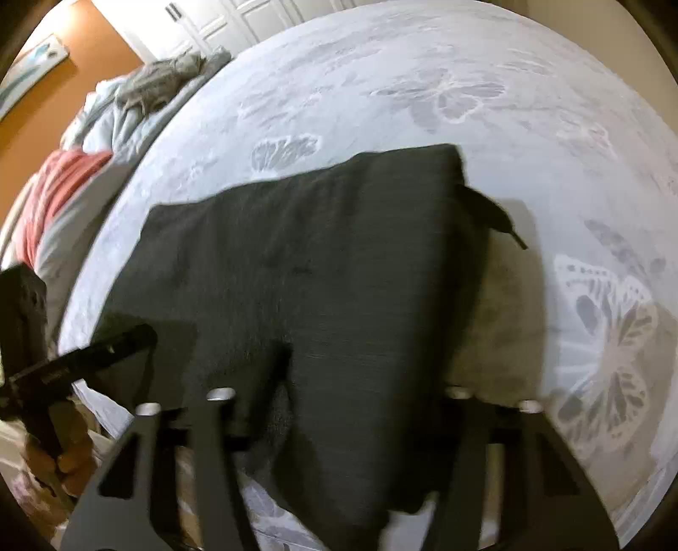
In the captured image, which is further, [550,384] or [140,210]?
[140,210]

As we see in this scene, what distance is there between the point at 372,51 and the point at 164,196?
1.351ft

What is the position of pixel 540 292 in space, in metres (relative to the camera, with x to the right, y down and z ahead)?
(0.104, 0.009, 0.105)

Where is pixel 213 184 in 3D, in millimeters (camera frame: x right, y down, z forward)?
(-141, -102, 262)

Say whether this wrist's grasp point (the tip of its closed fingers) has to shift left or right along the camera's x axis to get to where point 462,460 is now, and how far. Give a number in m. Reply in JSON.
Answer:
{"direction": "right", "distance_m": 0.032}

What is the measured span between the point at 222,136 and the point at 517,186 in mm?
389

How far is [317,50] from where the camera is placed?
17.08 inches

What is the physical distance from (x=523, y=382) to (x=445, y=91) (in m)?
0.263

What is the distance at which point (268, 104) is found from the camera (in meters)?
0.331

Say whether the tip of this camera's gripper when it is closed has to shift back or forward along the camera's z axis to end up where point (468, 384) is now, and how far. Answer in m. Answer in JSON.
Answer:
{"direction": "back", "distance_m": 0.027}

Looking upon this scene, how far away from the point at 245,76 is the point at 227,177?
55.9 centimetres

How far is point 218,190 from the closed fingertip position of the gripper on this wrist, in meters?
0.217

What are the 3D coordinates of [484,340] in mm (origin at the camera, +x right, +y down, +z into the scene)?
(70, 31, 108)

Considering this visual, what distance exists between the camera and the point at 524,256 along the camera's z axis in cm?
11.6

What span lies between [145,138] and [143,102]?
1.591 ft

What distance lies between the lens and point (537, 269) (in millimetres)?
110

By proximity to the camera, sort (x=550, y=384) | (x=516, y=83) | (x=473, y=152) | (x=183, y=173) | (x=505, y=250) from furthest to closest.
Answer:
(x=183, y=173)
(x=516, y=83)
(x=473, y=152)
(x=505, y=250)
(x=550, y=384)

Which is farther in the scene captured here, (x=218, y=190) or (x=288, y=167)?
(x=218, y=190)

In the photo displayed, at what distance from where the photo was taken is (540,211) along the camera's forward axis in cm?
12.2

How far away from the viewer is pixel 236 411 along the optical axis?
0.069m

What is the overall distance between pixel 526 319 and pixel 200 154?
43.9 cm

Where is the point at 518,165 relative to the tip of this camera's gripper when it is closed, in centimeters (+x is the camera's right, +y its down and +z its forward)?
(12.6, -11.3, 1.0)

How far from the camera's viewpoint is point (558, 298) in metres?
0.100

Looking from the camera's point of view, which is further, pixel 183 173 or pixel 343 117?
pixel 183 173

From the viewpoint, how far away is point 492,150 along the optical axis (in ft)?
0.502

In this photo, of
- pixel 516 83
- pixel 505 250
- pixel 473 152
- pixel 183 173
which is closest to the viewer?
pixel 505 250

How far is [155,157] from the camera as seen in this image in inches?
20.46
